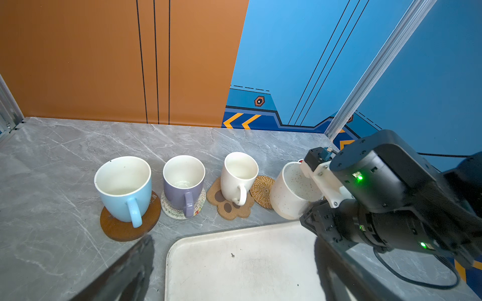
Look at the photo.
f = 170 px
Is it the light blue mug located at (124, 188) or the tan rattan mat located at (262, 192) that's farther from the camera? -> the tan rattan mat
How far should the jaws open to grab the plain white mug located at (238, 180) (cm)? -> 7 cm
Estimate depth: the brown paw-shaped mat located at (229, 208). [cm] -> 42 cm
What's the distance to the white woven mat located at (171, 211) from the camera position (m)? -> 0.38 m
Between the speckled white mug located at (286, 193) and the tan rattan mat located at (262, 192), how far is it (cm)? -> 17 cm
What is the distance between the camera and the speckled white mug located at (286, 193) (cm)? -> 33 cm
